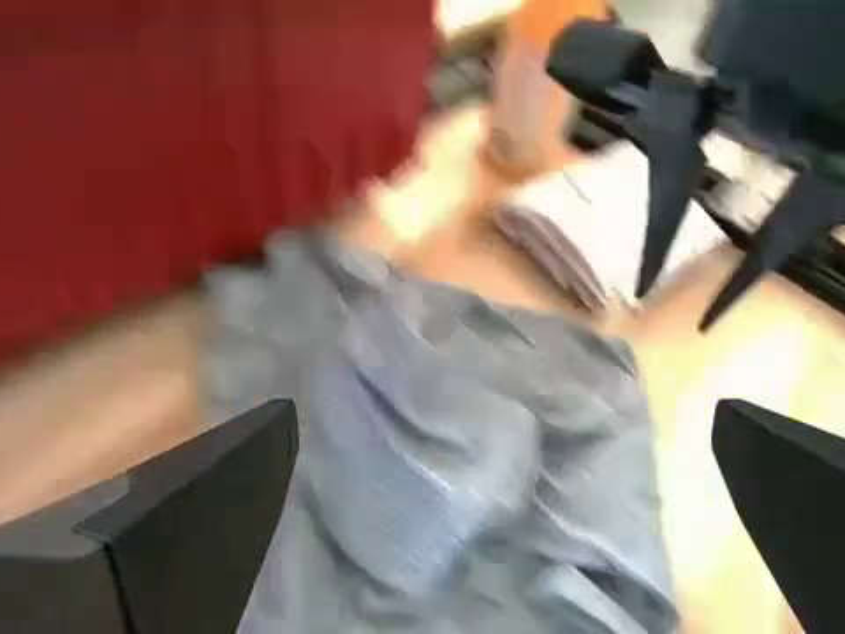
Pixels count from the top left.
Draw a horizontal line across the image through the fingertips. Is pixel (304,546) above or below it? Below
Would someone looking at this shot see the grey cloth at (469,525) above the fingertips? No
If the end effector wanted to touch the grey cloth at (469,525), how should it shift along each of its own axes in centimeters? Left 0.3 cm, down 14.6 cm, forward 14.7 cm
